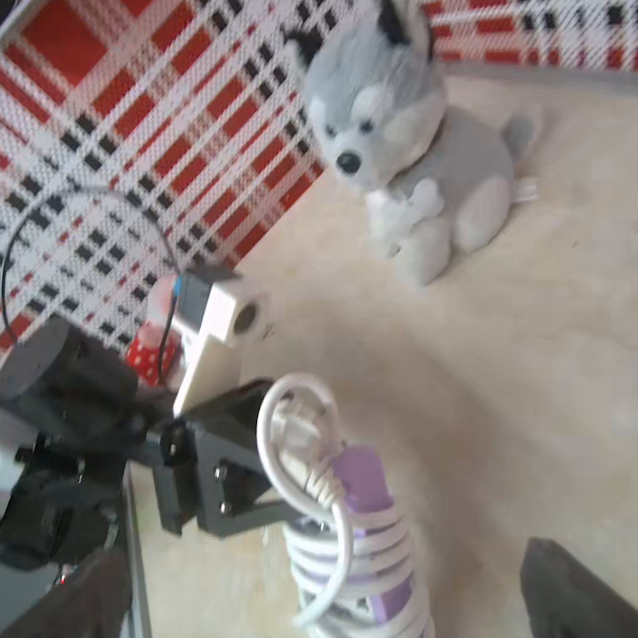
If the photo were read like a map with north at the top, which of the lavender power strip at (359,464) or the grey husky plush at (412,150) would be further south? the lavender power strip
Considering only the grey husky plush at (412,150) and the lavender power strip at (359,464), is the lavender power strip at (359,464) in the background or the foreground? the foreground
